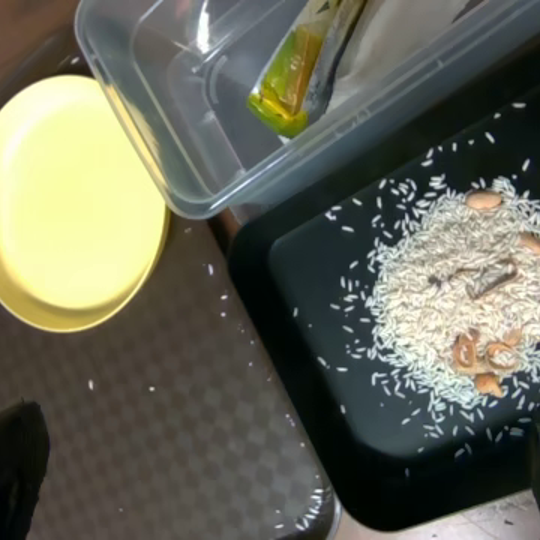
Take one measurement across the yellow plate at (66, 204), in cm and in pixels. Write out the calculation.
Real size ≈ 18.1 cm
Edge pixels: (1, 111), (114, 312)
Size in the image = √((114 - 1)² + (312 - 111)²) = 231 px
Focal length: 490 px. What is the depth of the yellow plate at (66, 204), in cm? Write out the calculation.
Distance from the camera = focal length · real size / size in the image = 490 · 18.1 / 231 = 38.4 cm
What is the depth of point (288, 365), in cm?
29.8
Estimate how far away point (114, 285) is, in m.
0.36
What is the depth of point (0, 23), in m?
0.39
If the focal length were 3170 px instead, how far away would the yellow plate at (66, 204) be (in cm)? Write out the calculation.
Distance from the camera = focal length · real size / size in the image = 3170 · 18.1 / 231 = 248.4 cm
